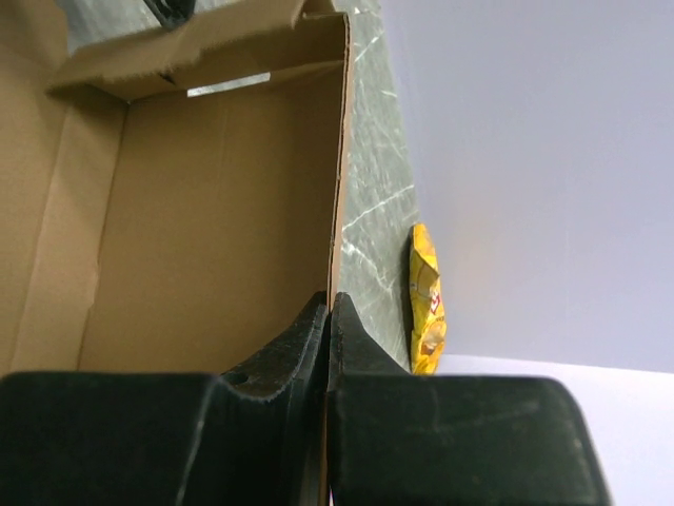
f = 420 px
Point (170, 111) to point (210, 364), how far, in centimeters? 12.3 centimeters.
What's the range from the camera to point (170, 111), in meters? 0.202 meters.
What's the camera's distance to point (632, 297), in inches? 25.9 inches.
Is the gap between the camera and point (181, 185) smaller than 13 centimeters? No.
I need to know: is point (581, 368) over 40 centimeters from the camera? Yes.
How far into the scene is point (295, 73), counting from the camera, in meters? 0.175 meters.
